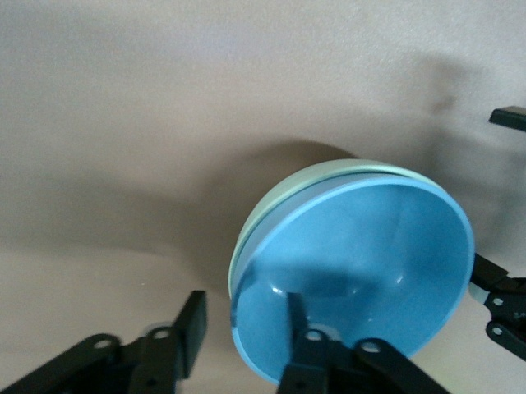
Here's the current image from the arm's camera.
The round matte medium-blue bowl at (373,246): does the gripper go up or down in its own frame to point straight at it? Move up.
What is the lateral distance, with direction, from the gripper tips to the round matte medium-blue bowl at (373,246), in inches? Around 3.0 in to the right.
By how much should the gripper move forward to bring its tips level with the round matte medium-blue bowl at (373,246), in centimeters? Around 3.5 cm forward.
